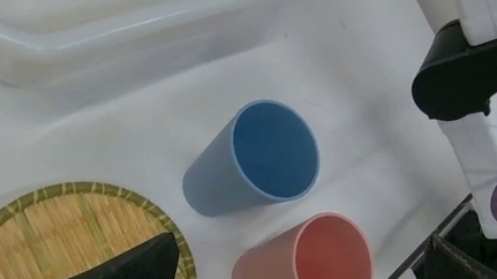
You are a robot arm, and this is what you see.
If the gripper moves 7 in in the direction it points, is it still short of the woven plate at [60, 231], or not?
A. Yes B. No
B
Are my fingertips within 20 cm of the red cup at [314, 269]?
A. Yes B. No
B
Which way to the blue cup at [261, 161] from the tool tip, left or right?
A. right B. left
B
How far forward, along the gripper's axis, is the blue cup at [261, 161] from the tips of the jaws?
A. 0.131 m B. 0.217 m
B
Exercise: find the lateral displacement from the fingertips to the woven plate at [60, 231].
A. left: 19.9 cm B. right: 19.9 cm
A
